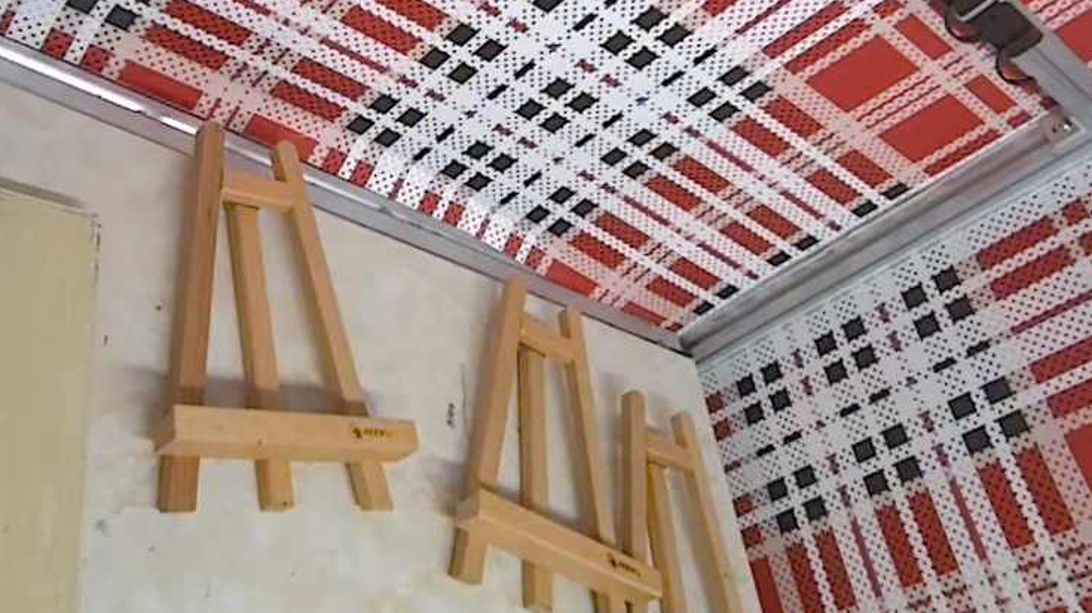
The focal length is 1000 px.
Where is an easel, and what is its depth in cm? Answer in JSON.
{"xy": [213, 432], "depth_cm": 61.0}
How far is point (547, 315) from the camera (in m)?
0.981
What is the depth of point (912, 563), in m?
0.911
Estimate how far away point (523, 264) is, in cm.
102.7
